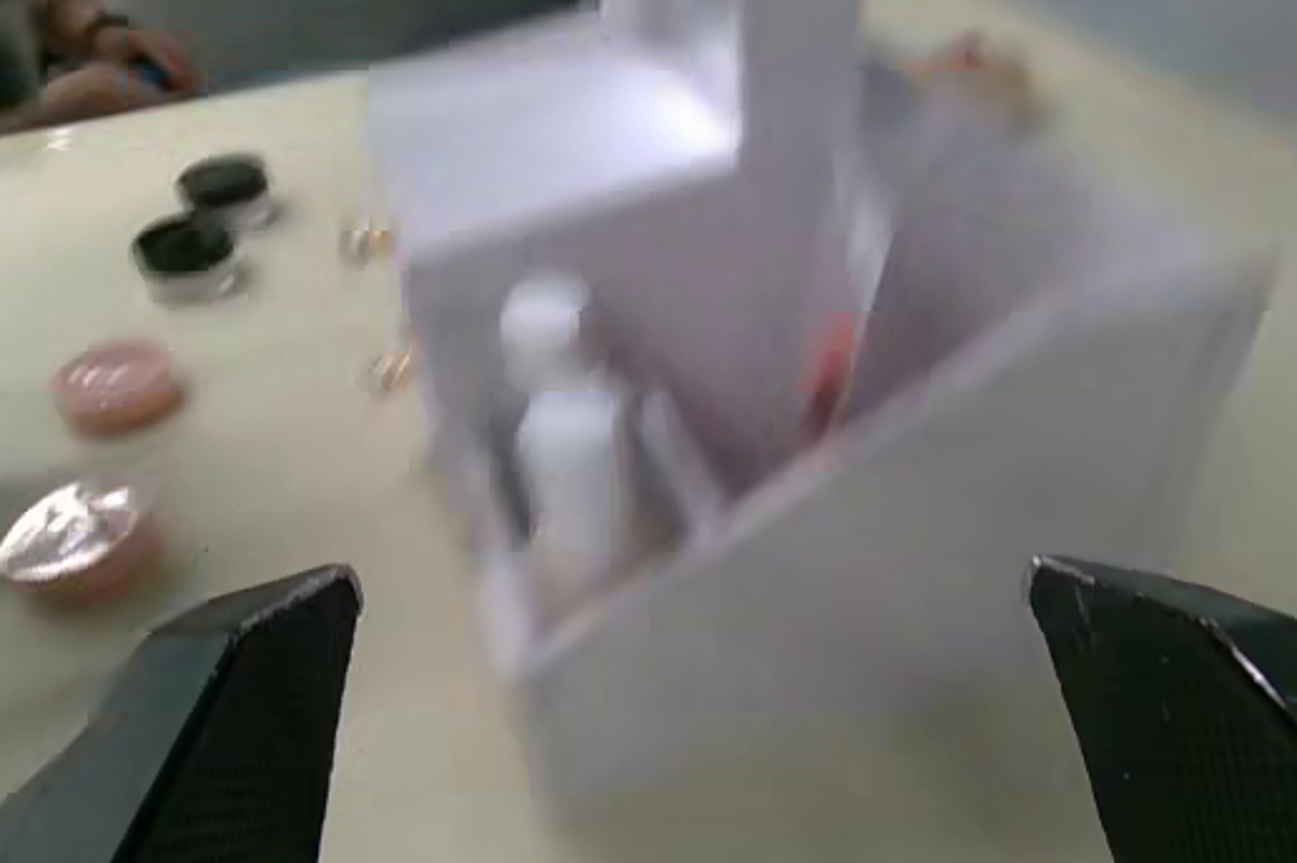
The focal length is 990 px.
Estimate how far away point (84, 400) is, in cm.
44.2
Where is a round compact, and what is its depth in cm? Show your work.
Position in the image: (116, 387)
Endpoints: (58, 408), (171, 367)
Size in the image = sqrt((171 - 58)^2 + (408 - 367)^2) = 120 px
Physical size ≈ 5.2 cm
Distance from the camera = focal length * physical size / size in the image = 990 * 5.2 / 120 = 42.9 cm
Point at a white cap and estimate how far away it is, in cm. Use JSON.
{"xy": [545, 312], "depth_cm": 25.9}
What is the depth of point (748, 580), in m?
0.226
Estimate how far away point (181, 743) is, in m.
0.063
